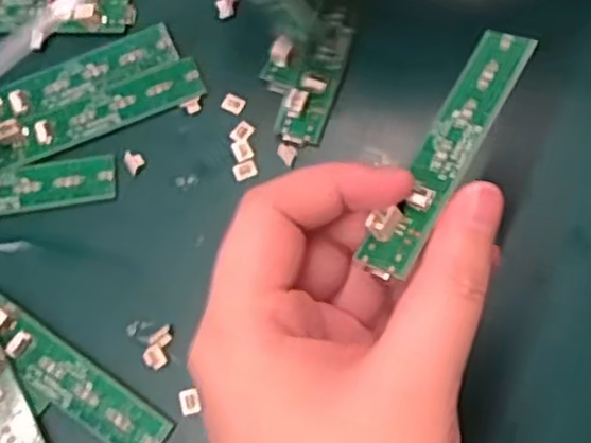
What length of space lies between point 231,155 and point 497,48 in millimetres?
118

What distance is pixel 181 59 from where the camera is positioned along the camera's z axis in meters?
0.311

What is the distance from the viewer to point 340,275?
213 mm

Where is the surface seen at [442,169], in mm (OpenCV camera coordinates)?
(42, -15, 209)

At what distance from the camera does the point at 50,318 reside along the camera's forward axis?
0.291 m

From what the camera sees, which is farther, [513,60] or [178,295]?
[178,295]

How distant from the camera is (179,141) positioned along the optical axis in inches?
11.93

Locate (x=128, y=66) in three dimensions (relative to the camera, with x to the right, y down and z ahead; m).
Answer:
(-0.063, -0.062, 0.312)

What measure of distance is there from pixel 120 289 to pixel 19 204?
5.0cm

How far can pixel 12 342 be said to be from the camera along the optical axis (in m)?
0.287

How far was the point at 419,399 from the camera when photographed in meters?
0.176

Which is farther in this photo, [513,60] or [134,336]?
[134,336]

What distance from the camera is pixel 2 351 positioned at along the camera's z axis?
0.285 meters

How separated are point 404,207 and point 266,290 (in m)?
0.046

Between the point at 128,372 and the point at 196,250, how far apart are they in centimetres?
4.7

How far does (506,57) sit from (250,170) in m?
0.115

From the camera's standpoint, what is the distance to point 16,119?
310mm

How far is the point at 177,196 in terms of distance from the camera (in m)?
0.299

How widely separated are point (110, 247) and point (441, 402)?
159 millimetres

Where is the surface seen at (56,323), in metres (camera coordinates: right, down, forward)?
(-0.080, 0.034, 0.290)
